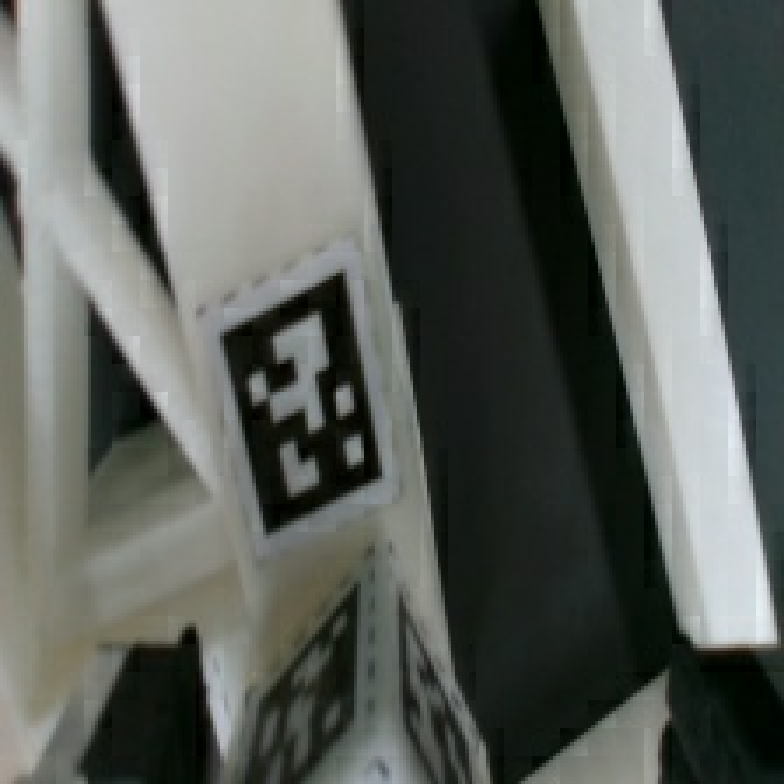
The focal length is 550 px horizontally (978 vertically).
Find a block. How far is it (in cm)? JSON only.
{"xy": [365, 698], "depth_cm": 6.7}
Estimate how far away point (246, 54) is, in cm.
7.8
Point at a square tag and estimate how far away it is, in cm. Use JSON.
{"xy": [309, 432], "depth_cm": 8.7}
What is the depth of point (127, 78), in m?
0.078
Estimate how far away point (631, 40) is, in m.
0.147
